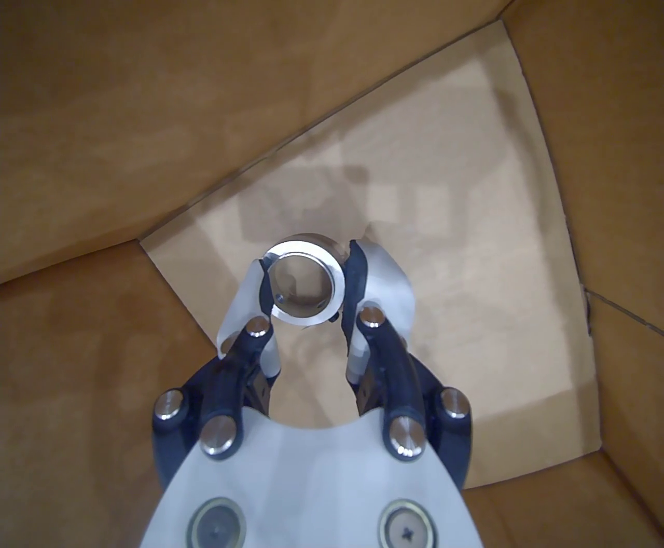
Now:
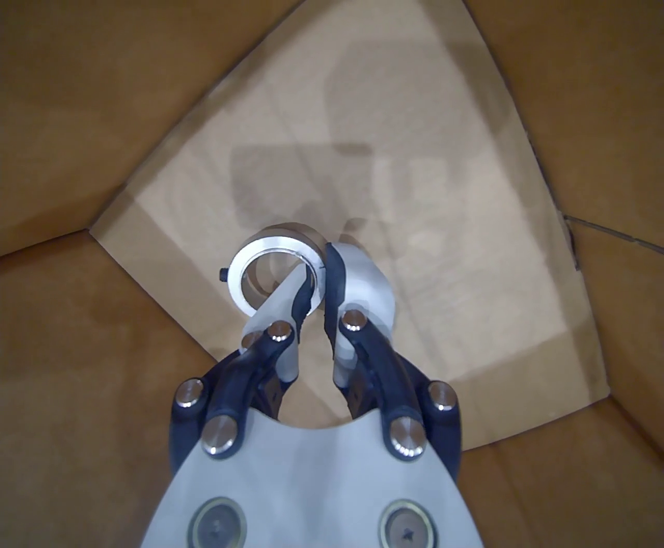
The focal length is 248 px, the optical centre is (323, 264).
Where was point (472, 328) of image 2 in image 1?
[488, 376]
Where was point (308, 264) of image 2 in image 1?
moved
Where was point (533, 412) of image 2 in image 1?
[530, 459]
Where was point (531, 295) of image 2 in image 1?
[545, 353]
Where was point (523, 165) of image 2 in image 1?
[555, 241]
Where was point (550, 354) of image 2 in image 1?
[554, 407]
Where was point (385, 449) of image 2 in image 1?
on the gripper
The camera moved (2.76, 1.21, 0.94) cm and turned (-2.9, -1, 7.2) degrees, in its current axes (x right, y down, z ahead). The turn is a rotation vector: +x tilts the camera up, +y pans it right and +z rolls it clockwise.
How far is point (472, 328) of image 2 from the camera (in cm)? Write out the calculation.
In image 1: (488, 376)
Lens distortion: too large to triangulate
Depth ≈ 14.1 cm
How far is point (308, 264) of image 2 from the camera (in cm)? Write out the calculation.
In image 1: it moved, so can't triangulate
Depth ≈ 12.0 cm
